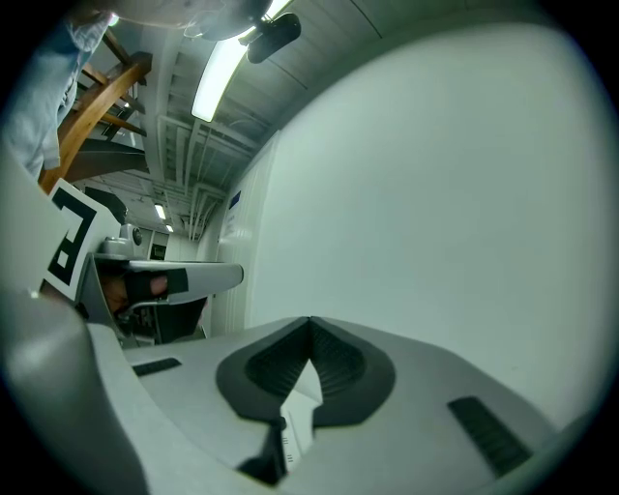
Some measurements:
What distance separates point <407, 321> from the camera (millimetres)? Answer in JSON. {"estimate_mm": 222}
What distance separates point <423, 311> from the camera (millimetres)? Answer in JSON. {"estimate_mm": 208}
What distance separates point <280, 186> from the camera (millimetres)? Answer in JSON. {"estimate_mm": 642}
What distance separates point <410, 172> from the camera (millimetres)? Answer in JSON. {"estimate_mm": 261}
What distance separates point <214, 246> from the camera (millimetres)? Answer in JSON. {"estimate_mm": 1683}
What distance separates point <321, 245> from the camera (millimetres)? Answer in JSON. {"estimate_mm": 405}
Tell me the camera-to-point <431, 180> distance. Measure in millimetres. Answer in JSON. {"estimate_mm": 229}
